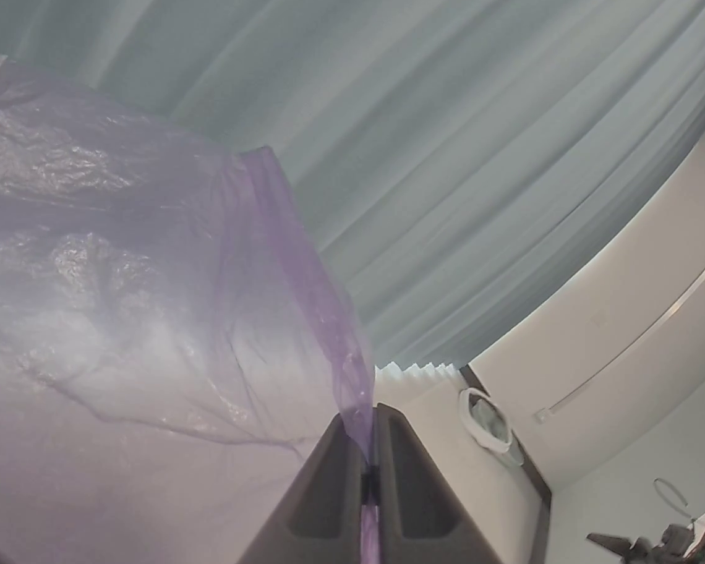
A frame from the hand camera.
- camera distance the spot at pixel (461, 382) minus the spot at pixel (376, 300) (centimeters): 112
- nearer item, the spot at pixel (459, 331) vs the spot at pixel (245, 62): spot at pixel (245, 62)
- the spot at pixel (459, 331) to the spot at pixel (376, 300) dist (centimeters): 68
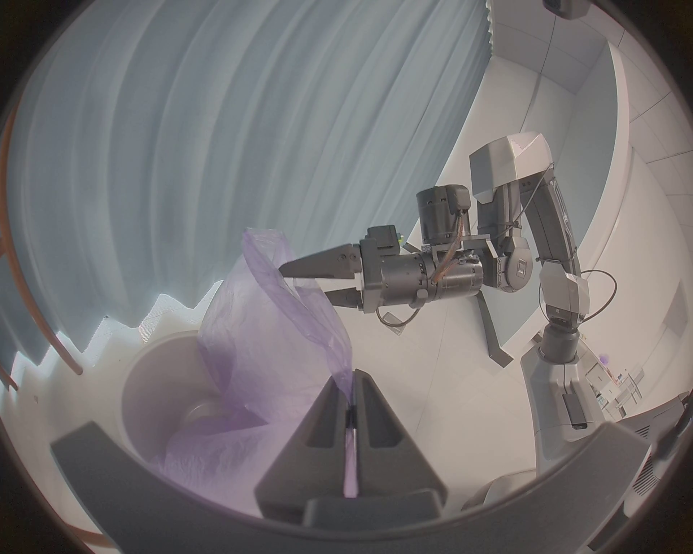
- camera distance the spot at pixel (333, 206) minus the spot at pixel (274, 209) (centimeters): 19
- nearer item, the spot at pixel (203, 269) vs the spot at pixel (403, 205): spot at pixel (203, 269)
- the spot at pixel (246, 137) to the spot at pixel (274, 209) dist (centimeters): 26
